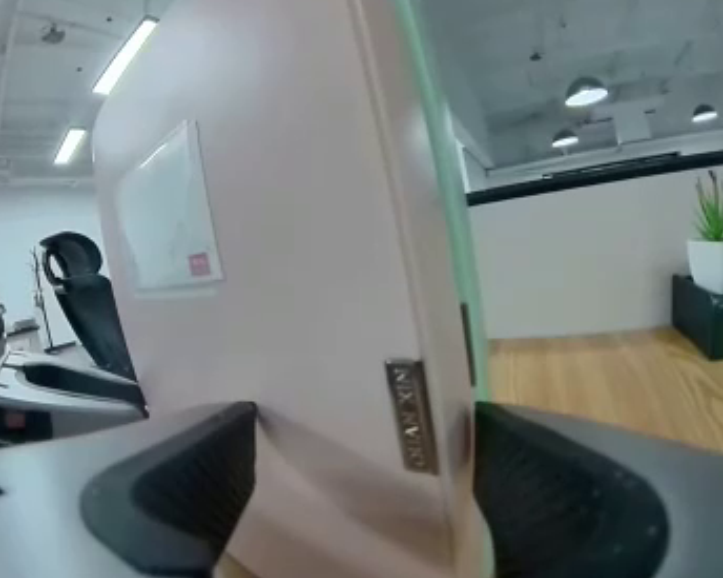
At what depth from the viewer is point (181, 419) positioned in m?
0.08

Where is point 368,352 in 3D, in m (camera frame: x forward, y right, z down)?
(0.075, 0.002, 0.015)

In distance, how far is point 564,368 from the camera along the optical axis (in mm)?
378

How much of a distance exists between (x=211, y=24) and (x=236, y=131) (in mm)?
39

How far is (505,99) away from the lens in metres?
4.37

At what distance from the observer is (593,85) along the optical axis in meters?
2.58

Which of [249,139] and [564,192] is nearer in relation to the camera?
[249,139]

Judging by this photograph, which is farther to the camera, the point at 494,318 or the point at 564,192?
the point at 494,318

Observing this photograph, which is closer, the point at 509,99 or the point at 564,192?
the point at 564,192

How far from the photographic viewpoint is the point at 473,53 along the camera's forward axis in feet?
10.84

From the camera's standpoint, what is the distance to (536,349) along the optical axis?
0.45 m

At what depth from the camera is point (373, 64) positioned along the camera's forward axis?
2.20 inches

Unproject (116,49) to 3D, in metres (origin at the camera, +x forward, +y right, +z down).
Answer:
(2.297, -2.669, -2.485)

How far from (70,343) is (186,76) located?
19.180 feet

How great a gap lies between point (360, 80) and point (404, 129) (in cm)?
1.5

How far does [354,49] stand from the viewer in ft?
0.18

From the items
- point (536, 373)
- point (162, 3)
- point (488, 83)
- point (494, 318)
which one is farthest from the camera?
point (488, 83)

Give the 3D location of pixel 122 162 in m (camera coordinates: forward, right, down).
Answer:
(0.114, -0.107, -0.053)

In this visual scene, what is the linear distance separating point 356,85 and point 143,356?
159 mm

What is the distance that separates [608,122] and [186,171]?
664.1 centimetres

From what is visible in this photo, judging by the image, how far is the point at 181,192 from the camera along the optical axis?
97 mm

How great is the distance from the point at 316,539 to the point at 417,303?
114 millimetres

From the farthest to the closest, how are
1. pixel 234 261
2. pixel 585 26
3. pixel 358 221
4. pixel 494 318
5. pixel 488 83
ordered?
pixel 488 83, pixel 585 26, pixel 494 318, pixel 234 261, pixel 358 221
